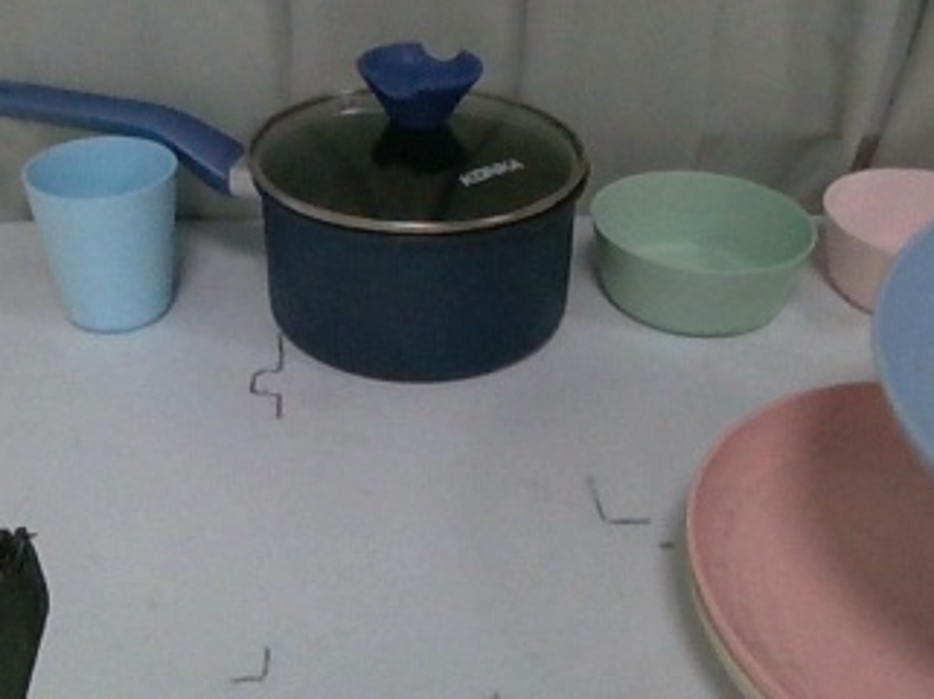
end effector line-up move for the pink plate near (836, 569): right by 16.3 centimeters / down by 24.0 centimeters
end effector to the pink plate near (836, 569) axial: 25.1 centimeters
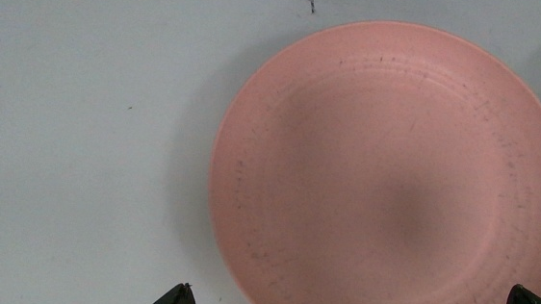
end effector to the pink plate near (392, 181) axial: 15.6 centimeters
